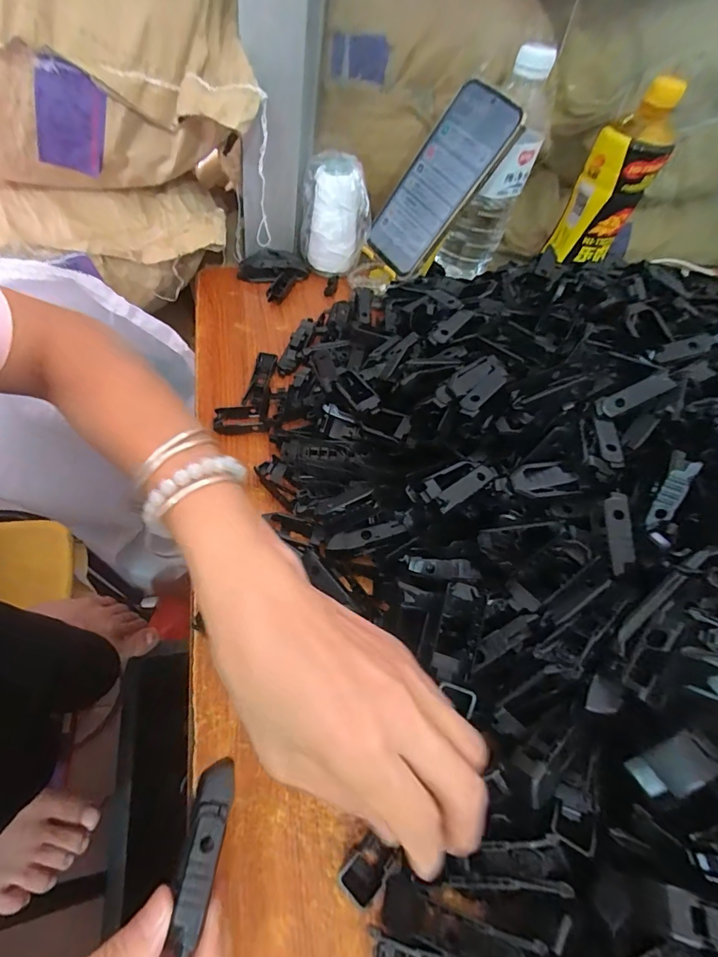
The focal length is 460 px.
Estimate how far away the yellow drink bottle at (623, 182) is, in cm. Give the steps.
Edges: (674, 75), (564, 263)
Actual size parallel to the image plane ≈ 23.4 cm
Size in pixels = √((674 - 564)² + (263 - 75)²) = 218 px
Depth = focal length · actual size / size in pixels = 460 · 23.4 / 218 = 49.4 cm
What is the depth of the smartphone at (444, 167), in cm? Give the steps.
Edges: (503, 93), (388, 267)
Actual size parallel to the image plane ≈ 21.0 cm
Size in pixels = √((503 - 388)² + (267 - 93)²) = 209 px
Depth = focal length · actual size / size in pixels = 460 · 21.0 / 209 = 46.2 cm
